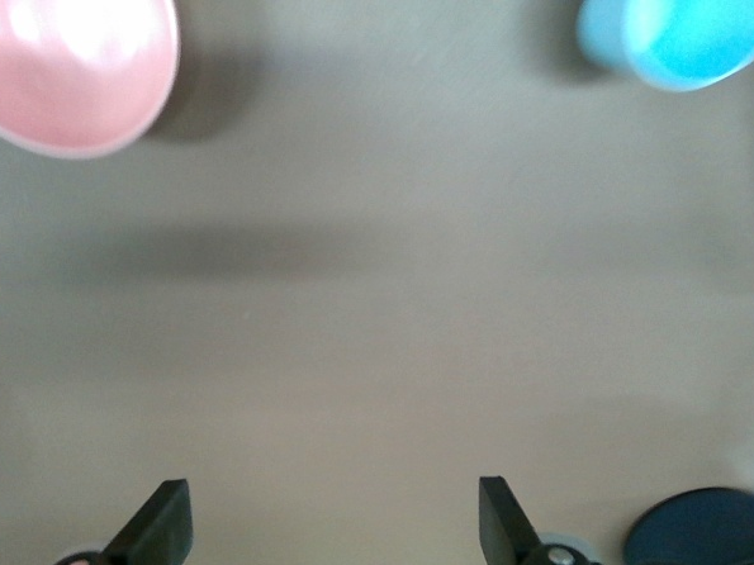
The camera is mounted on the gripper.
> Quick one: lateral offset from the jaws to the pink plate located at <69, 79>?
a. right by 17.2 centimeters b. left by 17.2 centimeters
b
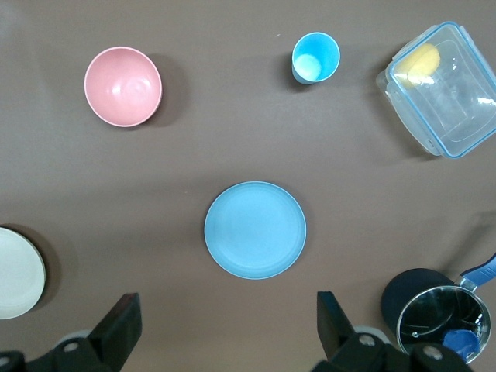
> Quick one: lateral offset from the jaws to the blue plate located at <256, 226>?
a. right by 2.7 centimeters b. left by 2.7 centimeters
a
